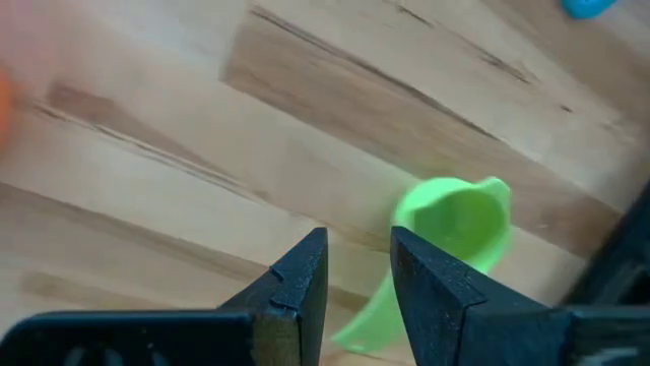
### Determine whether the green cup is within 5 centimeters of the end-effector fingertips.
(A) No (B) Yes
(A)

